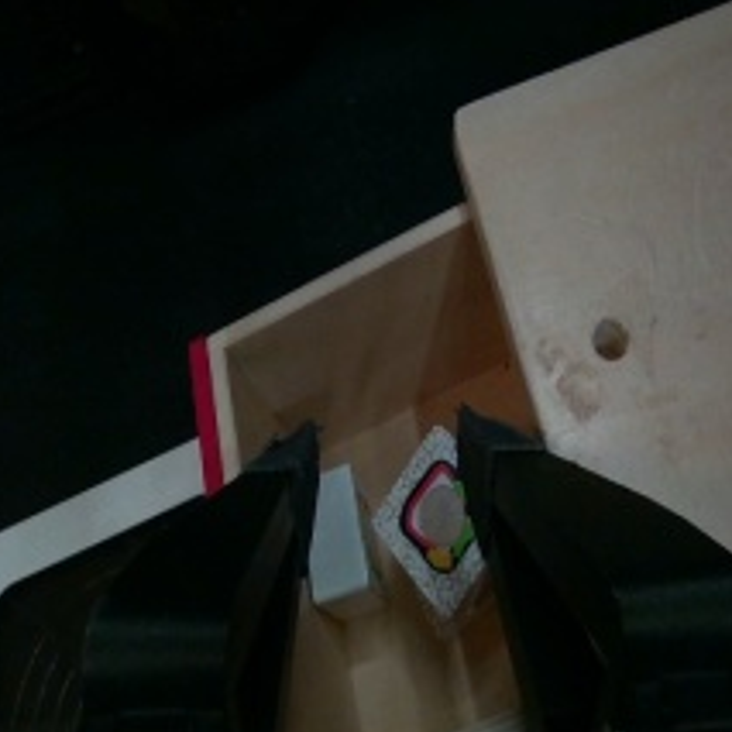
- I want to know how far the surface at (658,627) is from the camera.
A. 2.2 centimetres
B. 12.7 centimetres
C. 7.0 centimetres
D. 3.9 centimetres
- C
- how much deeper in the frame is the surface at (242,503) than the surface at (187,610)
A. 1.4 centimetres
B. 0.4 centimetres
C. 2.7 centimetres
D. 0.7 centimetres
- C
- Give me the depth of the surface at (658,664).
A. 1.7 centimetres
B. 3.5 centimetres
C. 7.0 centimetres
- C
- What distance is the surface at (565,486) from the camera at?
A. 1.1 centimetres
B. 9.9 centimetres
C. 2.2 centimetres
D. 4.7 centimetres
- B
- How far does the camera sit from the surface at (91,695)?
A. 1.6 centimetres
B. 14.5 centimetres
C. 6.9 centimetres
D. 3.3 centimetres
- C
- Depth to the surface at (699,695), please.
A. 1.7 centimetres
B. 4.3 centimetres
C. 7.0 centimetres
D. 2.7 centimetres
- C
